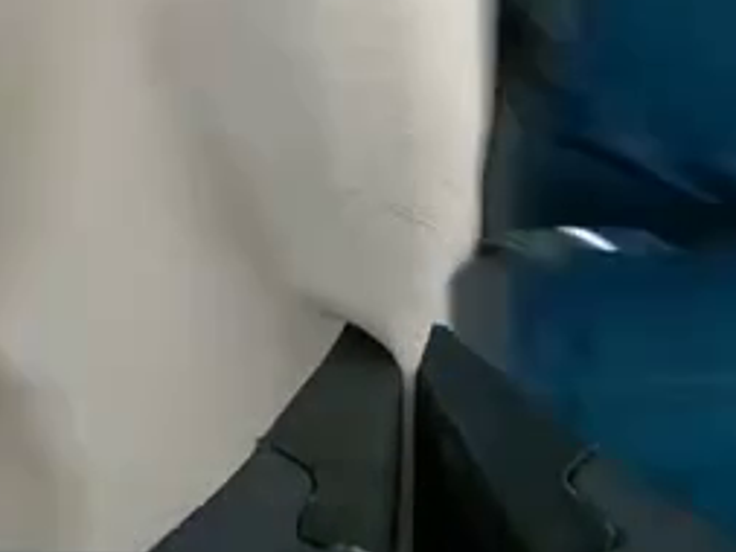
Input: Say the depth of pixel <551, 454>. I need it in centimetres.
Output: About 7.5 cm
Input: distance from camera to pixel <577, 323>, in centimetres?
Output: About 51.6 cm
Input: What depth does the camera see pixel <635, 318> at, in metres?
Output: About 0.515 m
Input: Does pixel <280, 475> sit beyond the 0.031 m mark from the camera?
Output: Yes
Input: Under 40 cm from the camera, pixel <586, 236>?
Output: No
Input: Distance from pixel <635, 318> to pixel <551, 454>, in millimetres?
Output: About 458 mm
